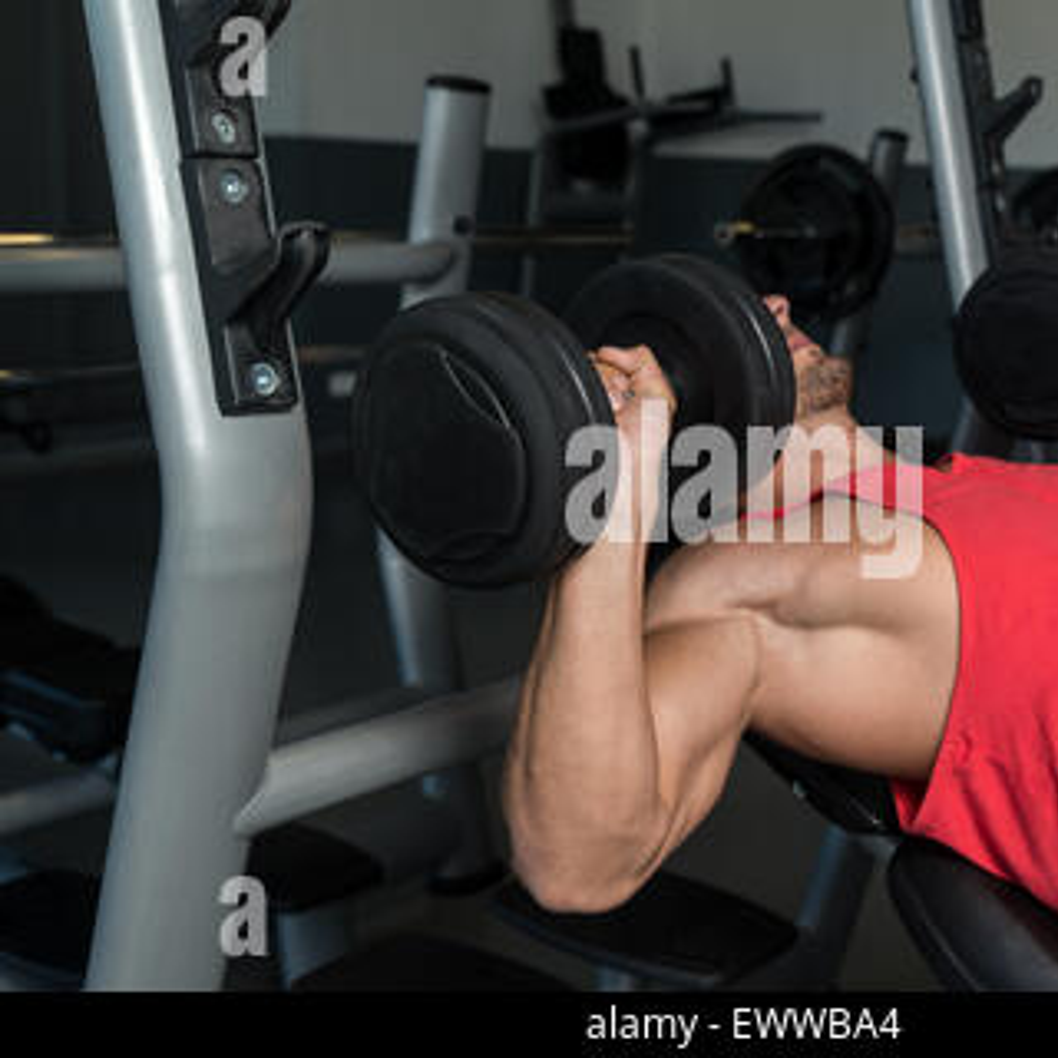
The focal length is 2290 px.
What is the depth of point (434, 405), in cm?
145.2
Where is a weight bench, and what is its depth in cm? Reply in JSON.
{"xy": [953, 894], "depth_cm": 167.8}
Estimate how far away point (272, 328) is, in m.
1.519
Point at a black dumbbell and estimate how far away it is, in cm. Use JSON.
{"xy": [533, 395], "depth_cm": 141.9}
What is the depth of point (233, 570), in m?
1.524
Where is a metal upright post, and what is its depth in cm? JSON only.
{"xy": [398, 573], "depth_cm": 239.8}
